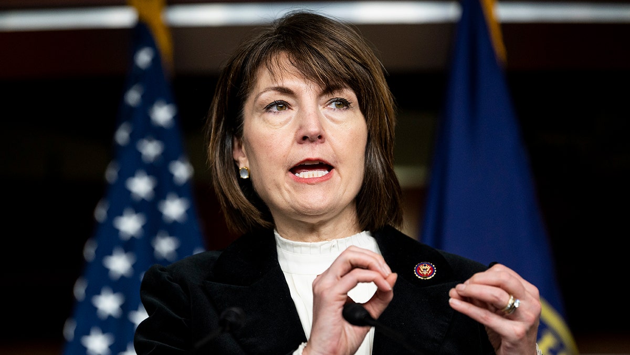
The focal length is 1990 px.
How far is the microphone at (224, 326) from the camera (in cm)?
176.7
